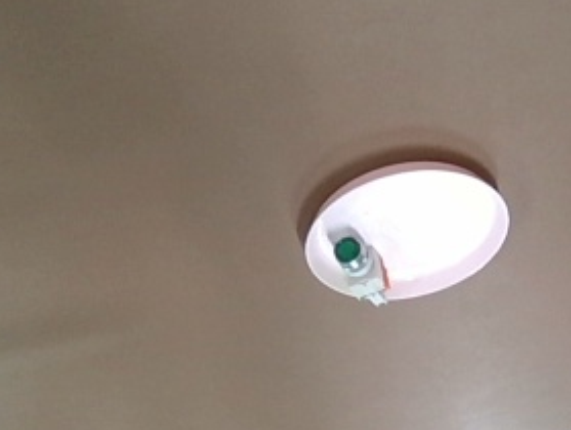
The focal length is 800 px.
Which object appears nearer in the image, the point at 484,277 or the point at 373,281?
the point at 373,281

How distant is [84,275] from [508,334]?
1.542 ft

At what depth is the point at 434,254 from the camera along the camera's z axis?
29.21 inches

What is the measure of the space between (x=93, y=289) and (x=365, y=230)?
0.249 m

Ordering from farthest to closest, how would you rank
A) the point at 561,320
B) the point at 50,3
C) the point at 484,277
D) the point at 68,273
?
the point at 561,320
the point at 484,277
the point at 68,273
the point at 50,3

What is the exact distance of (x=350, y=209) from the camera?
68.0cm

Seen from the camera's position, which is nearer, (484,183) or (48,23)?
(48,23)

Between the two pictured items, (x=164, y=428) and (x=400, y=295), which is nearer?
(x=400, y=295)

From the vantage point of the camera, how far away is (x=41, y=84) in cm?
56.2

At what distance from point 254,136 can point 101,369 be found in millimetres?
365

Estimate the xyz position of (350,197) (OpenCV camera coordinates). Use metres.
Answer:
(0.056, -0.014, 0.667)

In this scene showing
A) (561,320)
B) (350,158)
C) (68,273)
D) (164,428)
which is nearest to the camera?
(350,158)

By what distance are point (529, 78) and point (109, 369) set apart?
524 millimetres

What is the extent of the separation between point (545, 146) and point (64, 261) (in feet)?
1.371

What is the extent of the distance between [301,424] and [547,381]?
12.92 inches

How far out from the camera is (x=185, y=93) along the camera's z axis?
0.575m

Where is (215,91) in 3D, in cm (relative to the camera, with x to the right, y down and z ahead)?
(-4.6, -8.6, 57.7)

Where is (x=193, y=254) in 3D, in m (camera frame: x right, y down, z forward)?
(-0.078, 0.036, 0.721)

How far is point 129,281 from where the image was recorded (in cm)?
74.2

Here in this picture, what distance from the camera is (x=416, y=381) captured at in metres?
0.962

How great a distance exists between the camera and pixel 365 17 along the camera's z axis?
536 mm

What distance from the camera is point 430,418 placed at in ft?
3.444

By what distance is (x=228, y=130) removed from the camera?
1.988 feet
